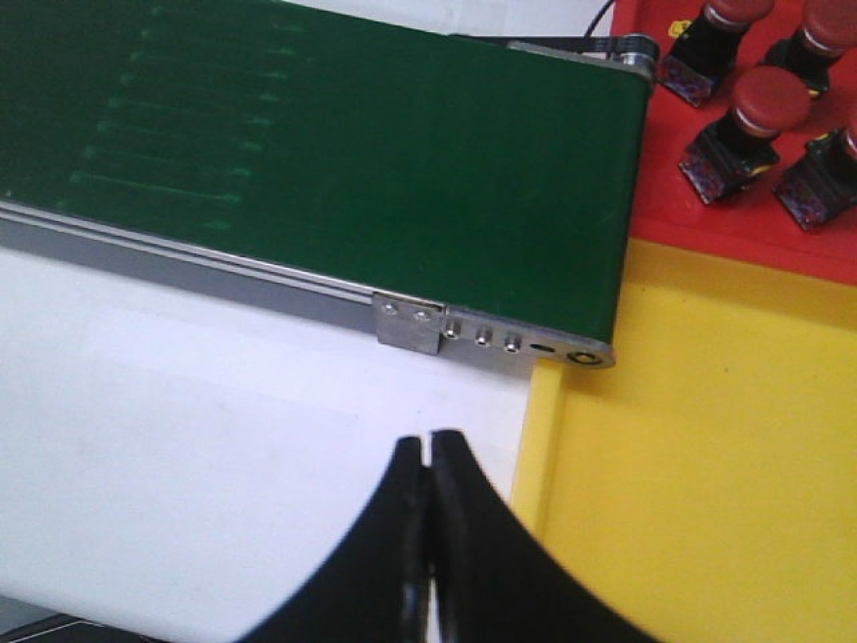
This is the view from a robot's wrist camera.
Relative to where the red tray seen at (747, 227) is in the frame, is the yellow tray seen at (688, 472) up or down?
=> Down.
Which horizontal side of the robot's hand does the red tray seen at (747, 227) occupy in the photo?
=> Right.
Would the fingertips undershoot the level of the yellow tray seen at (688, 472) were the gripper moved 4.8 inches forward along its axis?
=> Yes.
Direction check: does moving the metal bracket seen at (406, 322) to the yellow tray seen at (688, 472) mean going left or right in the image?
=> Right.
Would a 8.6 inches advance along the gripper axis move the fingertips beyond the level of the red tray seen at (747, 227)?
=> No.
